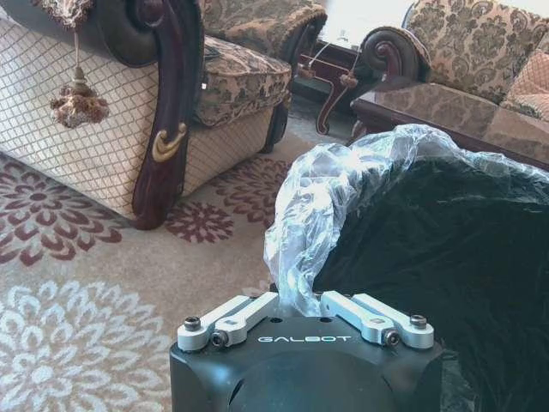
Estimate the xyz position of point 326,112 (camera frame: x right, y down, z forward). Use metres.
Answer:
(0.310, -0.599, 2.045)

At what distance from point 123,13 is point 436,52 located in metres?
2.067

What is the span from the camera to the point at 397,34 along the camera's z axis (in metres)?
1.665

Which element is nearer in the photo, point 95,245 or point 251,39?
point 95,245

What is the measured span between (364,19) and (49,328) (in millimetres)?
2653

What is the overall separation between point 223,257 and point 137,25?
0.585m

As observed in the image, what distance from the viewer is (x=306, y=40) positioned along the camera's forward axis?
1.411m

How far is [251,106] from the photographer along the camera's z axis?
108.1cm

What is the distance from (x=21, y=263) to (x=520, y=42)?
2.568m

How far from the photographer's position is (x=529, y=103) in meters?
1.672

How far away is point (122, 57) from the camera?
2.067ft

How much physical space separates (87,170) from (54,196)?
0.683 ft

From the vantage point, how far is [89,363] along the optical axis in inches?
24.30

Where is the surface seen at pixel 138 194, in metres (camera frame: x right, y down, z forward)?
(-0.345, -0.042, 0.854)

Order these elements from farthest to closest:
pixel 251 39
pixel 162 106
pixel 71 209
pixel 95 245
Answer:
pixel 251 39 → pixel 71 209 → pixel 95 245 → pixel 162 106

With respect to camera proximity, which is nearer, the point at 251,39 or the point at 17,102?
the point at 17,102

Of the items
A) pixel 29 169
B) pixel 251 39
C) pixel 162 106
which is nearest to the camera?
pixel 162 106

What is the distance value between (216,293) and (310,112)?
1.925 m

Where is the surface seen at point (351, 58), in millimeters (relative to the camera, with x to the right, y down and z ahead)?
(416, -832, 1838)

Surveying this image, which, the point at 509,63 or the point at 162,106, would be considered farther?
the point at 509,63

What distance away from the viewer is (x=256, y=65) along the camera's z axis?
1.058m

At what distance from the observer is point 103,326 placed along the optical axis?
2.242 ft

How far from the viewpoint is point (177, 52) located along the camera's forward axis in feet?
2.426
